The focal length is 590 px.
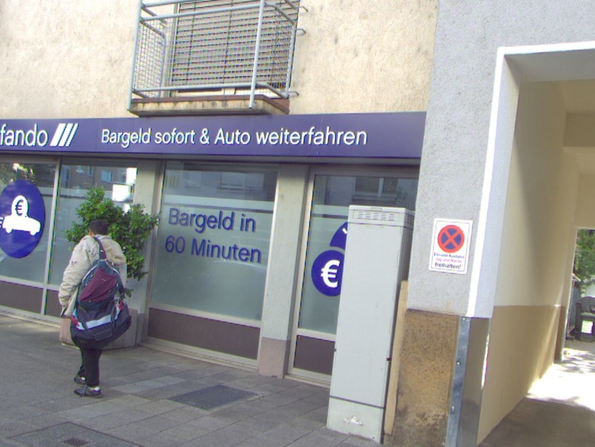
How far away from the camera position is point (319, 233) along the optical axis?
277 inches

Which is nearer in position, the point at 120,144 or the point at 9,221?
the point at 120,144

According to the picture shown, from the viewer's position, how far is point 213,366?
7.13 meters

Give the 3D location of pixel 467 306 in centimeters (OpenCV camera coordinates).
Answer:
(131, 62, 453)

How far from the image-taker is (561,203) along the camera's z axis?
10.1 metres

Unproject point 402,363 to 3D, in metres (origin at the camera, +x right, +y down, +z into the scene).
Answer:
(0.85, 1.09, 4.70)

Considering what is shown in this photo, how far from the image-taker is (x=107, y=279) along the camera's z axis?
5.20 m

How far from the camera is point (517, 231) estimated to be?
19.5 feet

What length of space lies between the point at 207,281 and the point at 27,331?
2.72 meters

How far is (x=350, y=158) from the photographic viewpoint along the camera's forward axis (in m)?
6.26

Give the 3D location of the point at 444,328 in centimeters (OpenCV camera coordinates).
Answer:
(114, 78, 453)

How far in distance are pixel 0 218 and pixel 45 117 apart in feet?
5.92

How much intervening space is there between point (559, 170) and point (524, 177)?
3583mm

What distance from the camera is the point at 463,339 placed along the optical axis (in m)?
4.49

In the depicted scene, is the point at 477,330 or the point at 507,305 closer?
the point at 477,330

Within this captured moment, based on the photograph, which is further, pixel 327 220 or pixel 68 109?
pixel 68 109

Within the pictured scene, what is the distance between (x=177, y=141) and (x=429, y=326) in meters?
4.03

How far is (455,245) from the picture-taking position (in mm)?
4636

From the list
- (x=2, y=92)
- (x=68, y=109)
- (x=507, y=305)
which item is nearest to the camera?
(x=507, y=305)

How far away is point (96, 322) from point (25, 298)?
476 cm

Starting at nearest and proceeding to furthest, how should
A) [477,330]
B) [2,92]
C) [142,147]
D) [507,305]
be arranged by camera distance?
1. [477,330]
2. [507,305]
3. [142,147]
4. [2,92]

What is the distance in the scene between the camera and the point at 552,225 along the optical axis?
29.6 ft

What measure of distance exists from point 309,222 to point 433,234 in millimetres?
2415
